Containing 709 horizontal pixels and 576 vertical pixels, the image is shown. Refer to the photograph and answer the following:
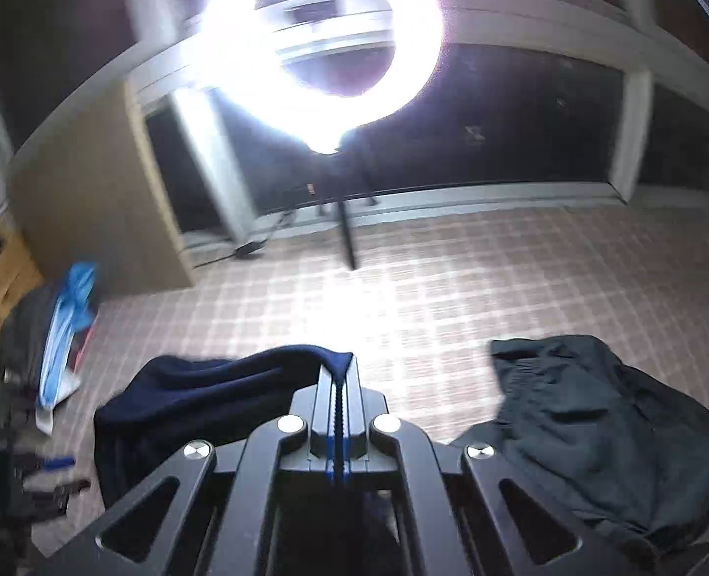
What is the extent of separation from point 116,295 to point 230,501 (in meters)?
0.734

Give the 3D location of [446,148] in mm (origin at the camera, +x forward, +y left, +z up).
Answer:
(488, -166, 246)

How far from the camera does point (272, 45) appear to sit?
292 millimetres

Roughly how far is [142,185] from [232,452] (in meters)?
0.513

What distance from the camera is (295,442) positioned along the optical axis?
0.072 m

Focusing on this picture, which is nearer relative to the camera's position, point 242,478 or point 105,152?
point 242,478

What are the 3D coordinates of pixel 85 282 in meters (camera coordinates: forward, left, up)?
(0.462, 0.570, 0.009)

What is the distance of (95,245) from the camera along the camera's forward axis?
466 millimetres

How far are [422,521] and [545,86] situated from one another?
0.602 meters

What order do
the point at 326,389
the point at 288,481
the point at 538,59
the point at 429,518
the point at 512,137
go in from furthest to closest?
the point at 512,137 > the point at 538,59 > the point at 326,389 > the point at 288,481 > the point at 429,518

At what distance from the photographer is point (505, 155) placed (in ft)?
1.585

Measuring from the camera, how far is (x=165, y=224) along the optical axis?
452mm

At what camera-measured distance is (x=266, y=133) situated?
465mm

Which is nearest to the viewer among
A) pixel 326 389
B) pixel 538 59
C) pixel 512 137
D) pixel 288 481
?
pixel 288 481

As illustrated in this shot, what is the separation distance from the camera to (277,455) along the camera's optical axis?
6.4 cm

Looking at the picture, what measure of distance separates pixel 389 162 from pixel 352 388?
0.496 meters

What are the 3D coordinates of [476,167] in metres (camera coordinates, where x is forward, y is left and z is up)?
(0.509, -0.231, 0.225)

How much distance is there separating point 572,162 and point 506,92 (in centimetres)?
21.6

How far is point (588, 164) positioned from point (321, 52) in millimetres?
558

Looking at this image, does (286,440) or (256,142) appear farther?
(256,142)

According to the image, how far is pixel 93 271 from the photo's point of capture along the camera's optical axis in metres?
0.490

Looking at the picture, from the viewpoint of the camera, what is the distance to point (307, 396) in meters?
0.094

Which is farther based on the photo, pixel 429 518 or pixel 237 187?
pixel 237 187
